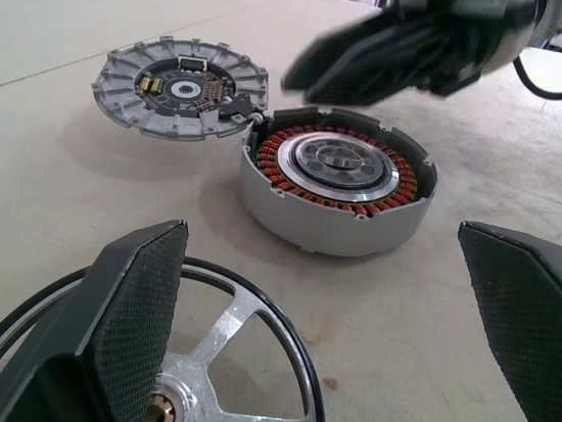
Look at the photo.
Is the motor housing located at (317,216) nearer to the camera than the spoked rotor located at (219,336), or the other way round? Looks like the spoked rotor.
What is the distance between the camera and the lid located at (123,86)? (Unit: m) Approximately 0.194 m.
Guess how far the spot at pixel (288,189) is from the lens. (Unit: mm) Roughly 165 mm.
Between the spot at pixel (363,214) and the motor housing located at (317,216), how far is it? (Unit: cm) About 1.8 cm apart.
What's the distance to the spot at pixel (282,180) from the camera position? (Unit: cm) Roughly 16.8 cm.
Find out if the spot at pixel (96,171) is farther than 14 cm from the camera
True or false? True
